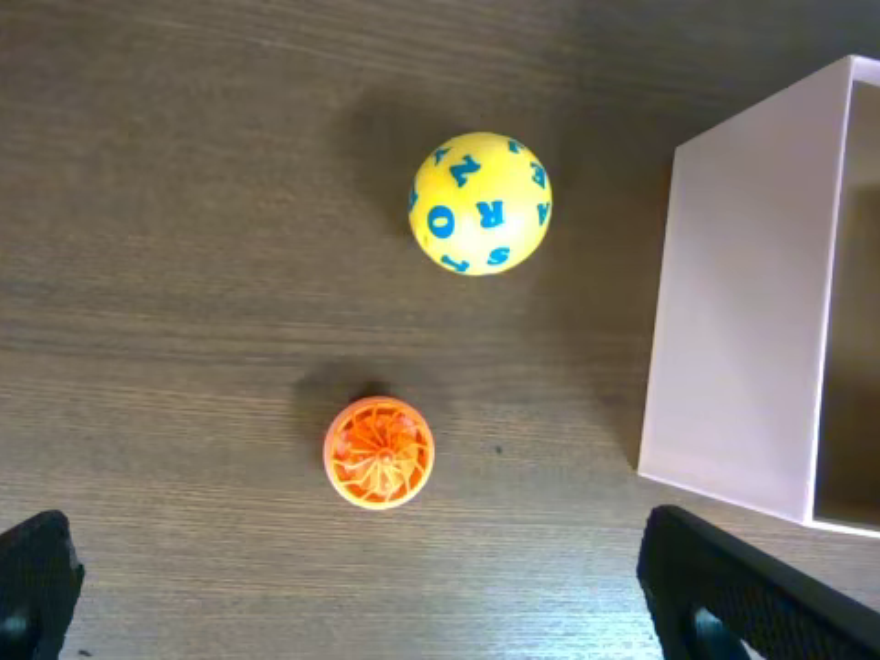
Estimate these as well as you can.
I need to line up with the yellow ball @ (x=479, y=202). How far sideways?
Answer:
0.049 m right
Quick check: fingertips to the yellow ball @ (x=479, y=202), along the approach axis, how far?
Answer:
roughly 0.180 m
